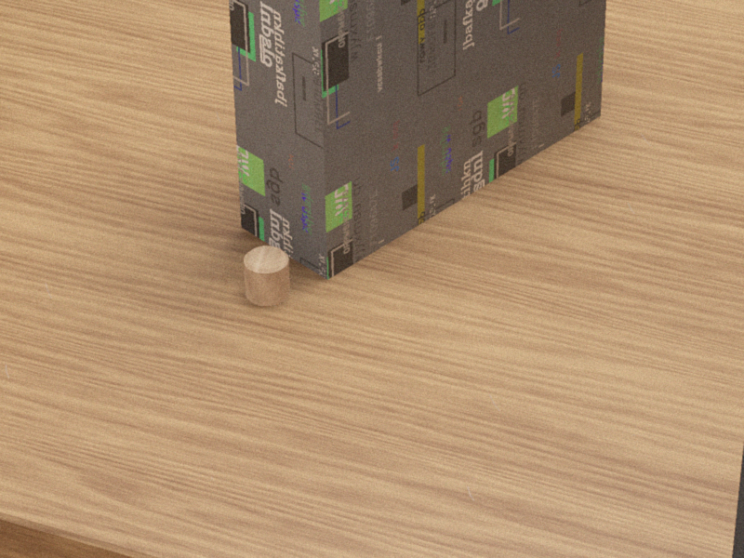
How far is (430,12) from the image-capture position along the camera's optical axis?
44.35 inches

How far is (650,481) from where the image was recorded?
1044mm

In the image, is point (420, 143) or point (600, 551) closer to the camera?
point (600, 551)

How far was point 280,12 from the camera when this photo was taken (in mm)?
1091

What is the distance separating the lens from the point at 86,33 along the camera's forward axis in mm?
1339

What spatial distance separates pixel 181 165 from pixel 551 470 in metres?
0.29

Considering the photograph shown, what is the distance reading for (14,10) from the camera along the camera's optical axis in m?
1.36

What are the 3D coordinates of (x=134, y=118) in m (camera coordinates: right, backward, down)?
(-0.123, -1.272, -0.083)

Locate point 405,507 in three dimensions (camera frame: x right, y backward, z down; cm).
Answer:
(1.4, -103.3, 9.6)

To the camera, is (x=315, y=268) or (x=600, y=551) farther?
(x=315, y=268)

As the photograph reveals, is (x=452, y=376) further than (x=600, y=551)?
Yes

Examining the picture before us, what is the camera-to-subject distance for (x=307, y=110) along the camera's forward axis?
1109 millimetres

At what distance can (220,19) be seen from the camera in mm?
1350

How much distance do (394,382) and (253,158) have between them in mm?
136

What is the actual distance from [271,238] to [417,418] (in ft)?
0.47

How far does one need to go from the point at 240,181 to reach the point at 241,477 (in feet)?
0.60

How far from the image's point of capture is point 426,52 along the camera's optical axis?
44.78 inches

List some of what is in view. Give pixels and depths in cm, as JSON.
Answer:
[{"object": "cylinder", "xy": [267, 275], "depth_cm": 113.1}]
